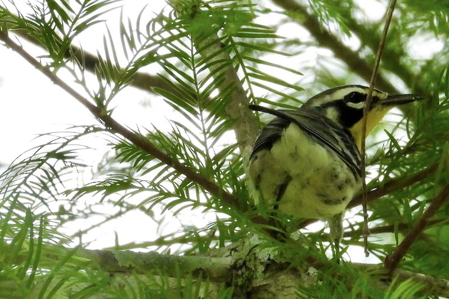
gripper opening for the yellow-throated warbler:
4.9 cm.
